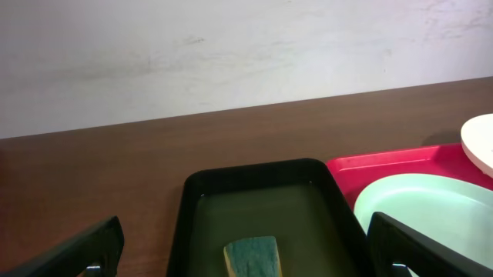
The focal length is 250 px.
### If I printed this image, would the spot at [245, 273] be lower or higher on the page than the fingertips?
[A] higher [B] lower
[B]

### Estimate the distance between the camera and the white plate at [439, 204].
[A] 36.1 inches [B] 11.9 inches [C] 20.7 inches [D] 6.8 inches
[B]

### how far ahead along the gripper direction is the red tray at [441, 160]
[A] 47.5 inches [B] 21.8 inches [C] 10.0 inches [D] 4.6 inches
[C]

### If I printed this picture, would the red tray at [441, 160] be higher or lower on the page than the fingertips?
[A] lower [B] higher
[B]

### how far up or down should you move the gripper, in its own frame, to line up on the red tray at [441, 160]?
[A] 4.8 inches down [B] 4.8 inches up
[A]

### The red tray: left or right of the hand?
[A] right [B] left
[A]

